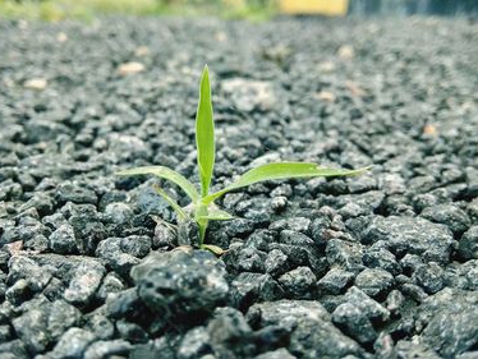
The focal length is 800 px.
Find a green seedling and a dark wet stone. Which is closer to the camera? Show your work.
Green seedling: at (206, 169), depth ≈ 21.5 cm
Dark wet stone: at (182, 284), depth ≈ 18.0 cm
Depths: 18.0 < 21.5
Closer to the camera: dark wet stone
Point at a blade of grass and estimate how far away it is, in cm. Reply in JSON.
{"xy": [281, 174], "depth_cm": 20.6}
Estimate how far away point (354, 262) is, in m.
0.211
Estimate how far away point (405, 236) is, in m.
0.220
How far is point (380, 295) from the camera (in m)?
0.200
